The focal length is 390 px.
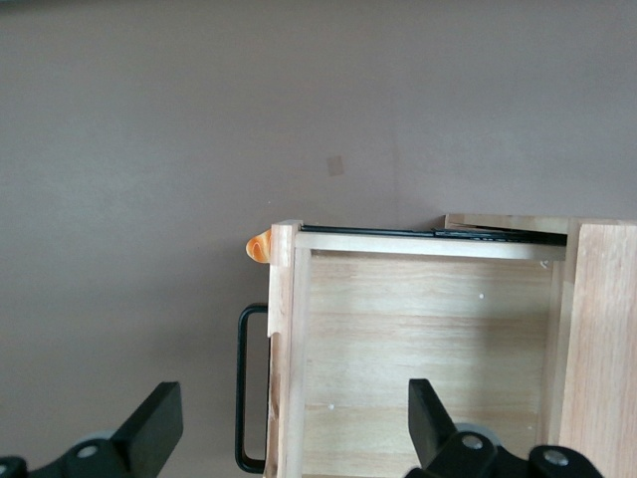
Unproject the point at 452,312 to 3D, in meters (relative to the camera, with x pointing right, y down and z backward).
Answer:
(0.124, 0.064, -0.366)

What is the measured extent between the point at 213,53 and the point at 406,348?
1.685ft

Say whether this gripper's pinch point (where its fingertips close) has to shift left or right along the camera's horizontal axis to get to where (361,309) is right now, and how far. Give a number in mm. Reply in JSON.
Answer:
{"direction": "right", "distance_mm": 50}

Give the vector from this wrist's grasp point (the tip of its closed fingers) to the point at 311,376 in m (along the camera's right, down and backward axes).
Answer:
(0.002, 0.074, -0.206)

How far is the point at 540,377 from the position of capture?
1.202 ft

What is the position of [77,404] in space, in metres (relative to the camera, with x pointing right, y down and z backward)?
(-0.409, 0.268, -0.642)

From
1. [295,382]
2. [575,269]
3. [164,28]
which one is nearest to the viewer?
[575,269]

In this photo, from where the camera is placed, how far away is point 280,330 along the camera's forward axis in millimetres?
312

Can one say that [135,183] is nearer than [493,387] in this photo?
No

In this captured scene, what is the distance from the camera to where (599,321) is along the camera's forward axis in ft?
0.938

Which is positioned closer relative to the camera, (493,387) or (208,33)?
(493,387)

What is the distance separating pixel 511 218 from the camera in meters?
0.396

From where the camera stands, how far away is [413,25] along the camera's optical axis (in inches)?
23.08

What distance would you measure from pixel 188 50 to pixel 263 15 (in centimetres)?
12.6

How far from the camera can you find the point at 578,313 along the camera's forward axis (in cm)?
28.5

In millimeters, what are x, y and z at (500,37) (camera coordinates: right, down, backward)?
(274, -318, -588)

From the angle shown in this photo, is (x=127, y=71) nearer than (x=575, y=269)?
No

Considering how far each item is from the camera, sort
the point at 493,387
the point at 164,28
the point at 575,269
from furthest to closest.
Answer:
1. the point at 164,28
2. the point at 493,387
3. the point at 575,269

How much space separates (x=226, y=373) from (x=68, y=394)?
0.880 feet

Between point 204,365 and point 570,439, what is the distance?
517 millimetres

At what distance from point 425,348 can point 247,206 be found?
0.362 meters

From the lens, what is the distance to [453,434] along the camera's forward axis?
11.0 centimetres

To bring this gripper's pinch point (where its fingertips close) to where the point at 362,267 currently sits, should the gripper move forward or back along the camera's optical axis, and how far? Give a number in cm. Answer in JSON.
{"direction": "forward", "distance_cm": 19.5}

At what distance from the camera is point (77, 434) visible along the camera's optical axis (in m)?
0.647

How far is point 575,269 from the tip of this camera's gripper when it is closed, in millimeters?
236

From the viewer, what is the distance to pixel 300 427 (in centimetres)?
36.2

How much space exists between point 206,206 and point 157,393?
50.6 cm
